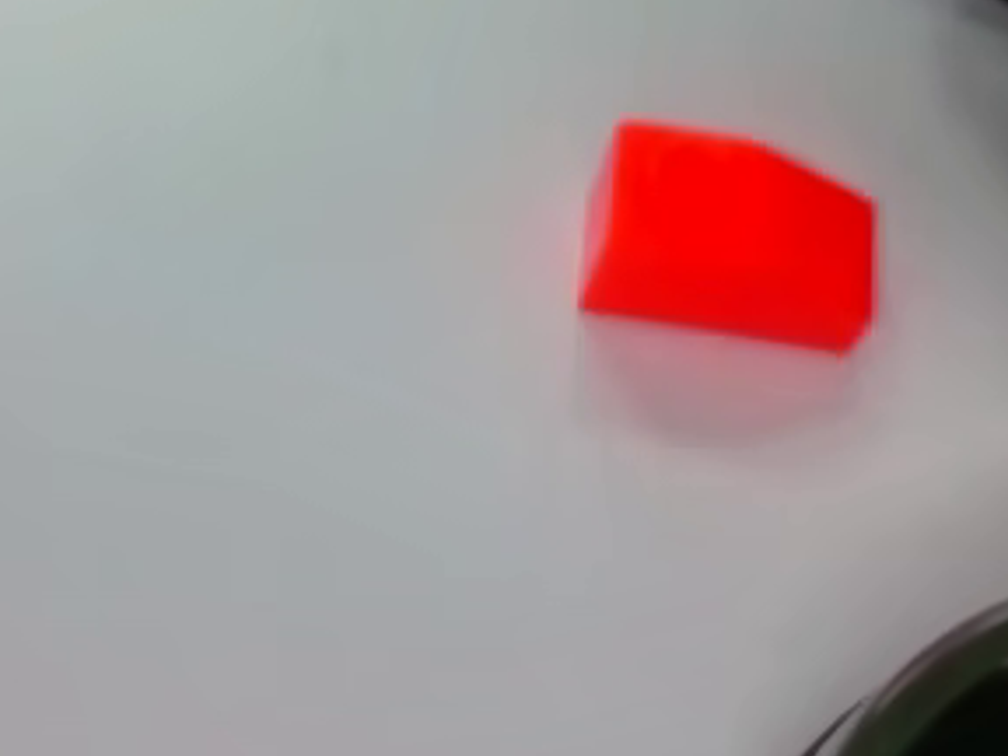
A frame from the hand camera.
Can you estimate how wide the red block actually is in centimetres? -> 3.2
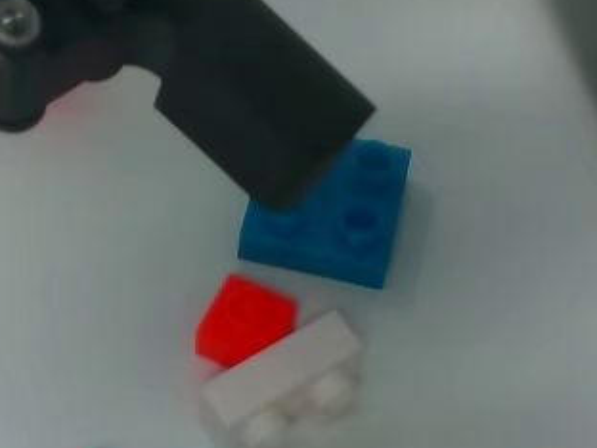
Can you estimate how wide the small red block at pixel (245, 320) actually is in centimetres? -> 1.5
